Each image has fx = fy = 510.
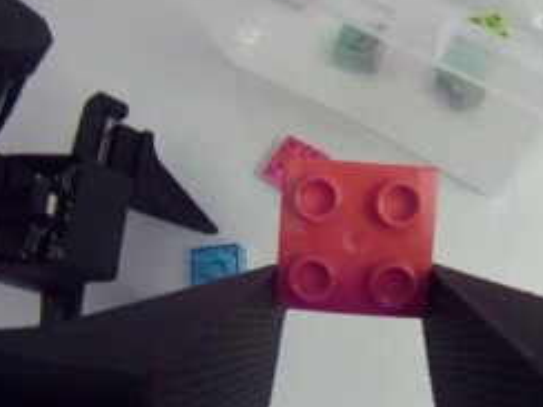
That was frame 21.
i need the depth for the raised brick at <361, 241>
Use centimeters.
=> 9.9 centimeters.
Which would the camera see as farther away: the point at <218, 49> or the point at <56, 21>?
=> The point at <56, 21>.
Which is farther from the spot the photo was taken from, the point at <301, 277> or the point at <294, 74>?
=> The point at <294, 74>.
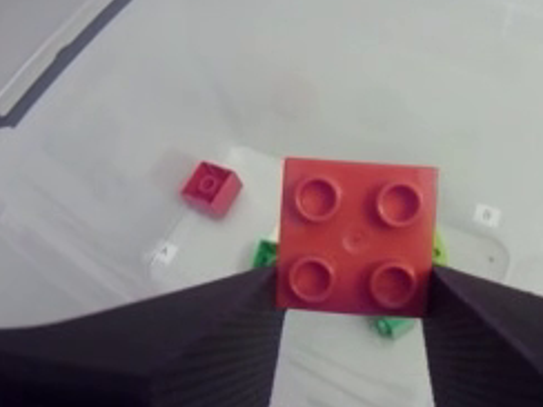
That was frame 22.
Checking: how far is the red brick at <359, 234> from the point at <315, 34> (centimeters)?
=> 18.8 centimeters.
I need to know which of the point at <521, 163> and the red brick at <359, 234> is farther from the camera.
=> The point at <521, 163>.
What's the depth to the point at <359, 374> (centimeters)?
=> 30.1 centimeters.
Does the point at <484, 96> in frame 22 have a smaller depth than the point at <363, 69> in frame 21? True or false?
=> True.
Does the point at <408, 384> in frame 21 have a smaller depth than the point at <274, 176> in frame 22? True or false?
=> True.
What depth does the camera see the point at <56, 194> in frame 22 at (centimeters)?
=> 27.8 centimeters.
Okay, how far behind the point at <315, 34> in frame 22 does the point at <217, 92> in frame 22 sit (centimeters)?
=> 9.2 centimeters.
